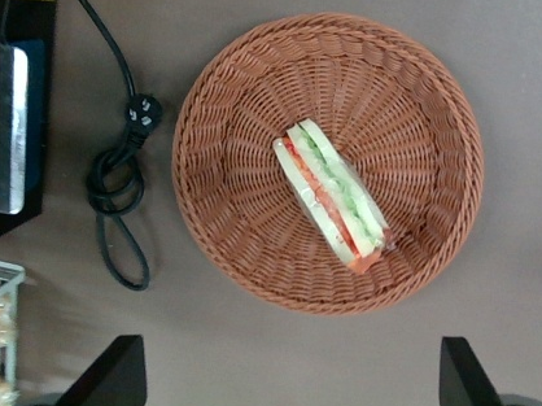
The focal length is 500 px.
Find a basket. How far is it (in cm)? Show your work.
Location: (221, 84)
Endpoints: (171, 164), (483, 164)
Size in the image = 483 - 171 = 312 px
Real size ≈ 29.1 cm
Distance from the camera = focal length · real size / size in the image = 500 · 29.1 / 312 = 46.6 cm
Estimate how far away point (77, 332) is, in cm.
61.4
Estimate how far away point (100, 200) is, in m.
0.54
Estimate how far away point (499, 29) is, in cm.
47.4
